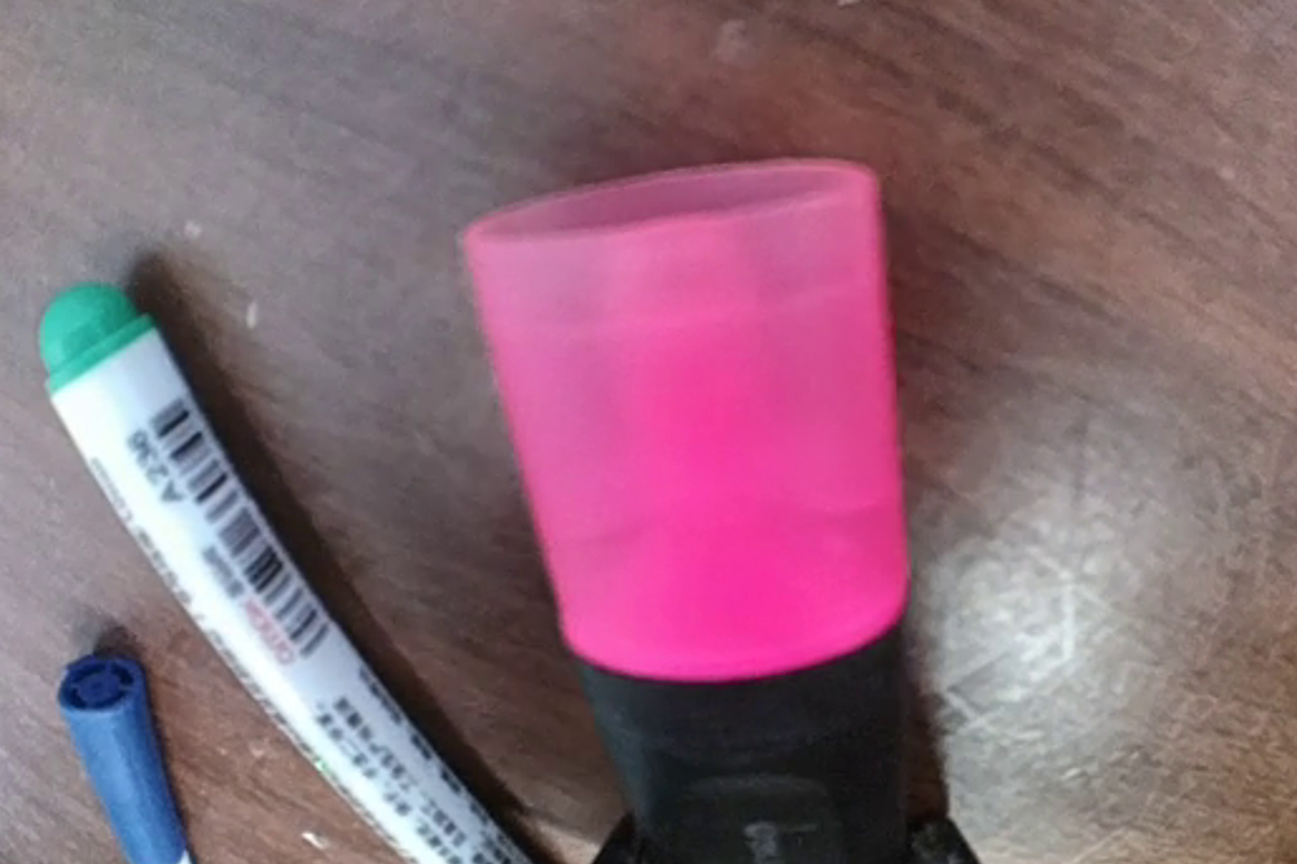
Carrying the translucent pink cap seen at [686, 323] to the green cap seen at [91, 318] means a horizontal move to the left in the frame.
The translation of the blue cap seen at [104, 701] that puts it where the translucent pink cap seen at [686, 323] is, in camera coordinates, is 3.1 inches right, 1.6 inches up and 1.1 inches back.
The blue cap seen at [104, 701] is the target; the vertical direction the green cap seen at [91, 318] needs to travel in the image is down.
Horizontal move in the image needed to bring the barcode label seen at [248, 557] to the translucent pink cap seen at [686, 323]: right.
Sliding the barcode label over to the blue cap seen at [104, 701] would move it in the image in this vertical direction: down.
